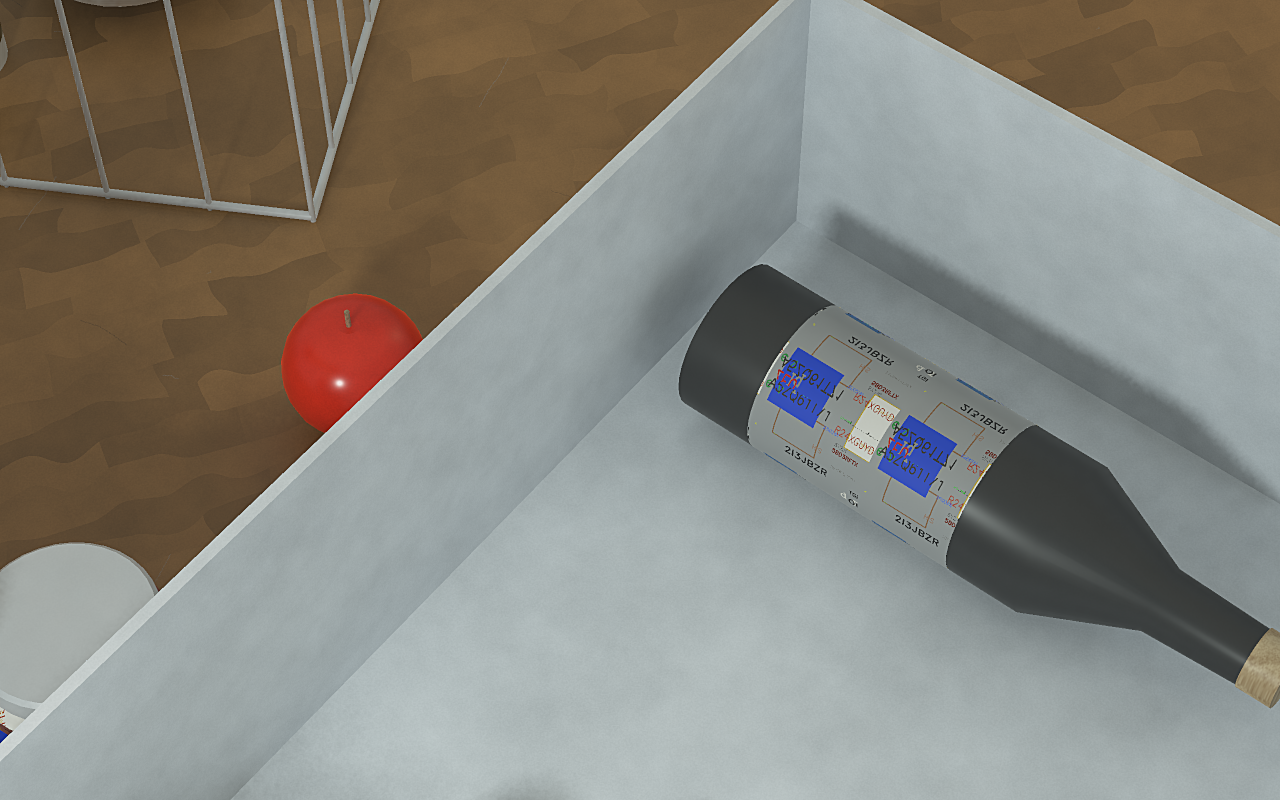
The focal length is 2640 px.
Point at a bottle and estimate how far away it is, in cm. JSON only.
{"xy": [954, 474], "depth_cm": 115.7}
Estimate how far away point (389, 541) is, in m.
1.139
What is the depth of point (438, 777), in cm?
114.9
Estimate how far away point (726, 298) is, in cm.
120.8
